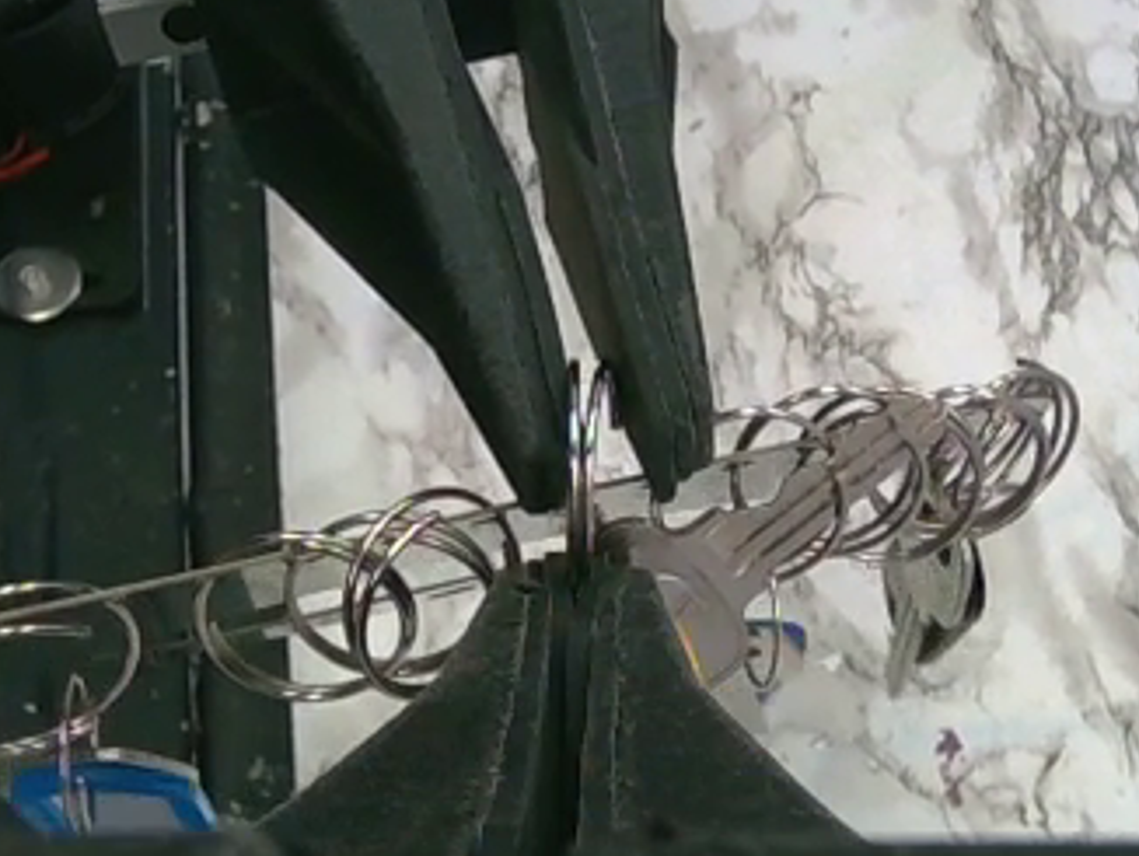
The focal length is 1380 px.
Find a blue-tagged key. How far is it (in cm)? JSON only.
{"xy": [113, 794], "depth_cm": 41.5}
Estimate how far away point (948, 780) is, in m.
0.445
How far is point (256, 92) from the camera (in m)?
0.169
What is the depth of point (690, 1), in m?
0.572
